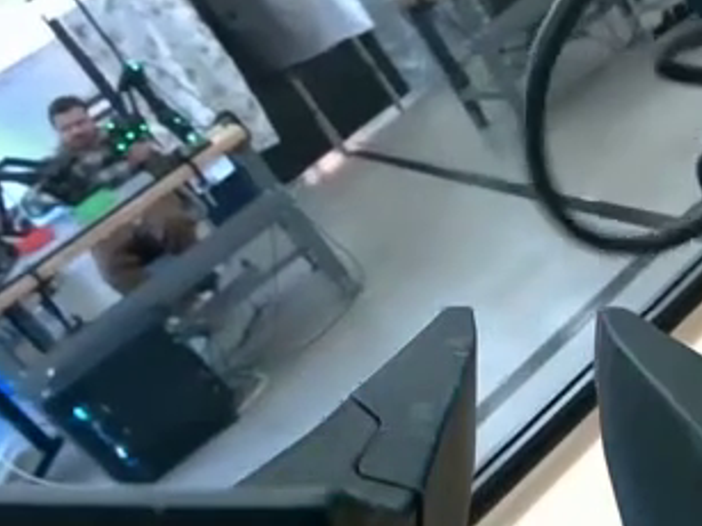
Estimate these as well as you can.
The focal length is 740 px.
Which is farther away in this picture, pixel (x=213, y=26) or pixel (x=209, y=364)?

pixel (x=213, y=26)

Can you tell how far pixel (x=177, y=248) is from the camera (m)?

3.60

What depth would a depth sensor at the camera report for pixel (x=476, y=264) (m)?

2.88

What is the distance between the camera and pixel (x=597, y=149) (m)?

3.04

Find the depth of pixel (x=618, y=120). Measure in m.

3.15

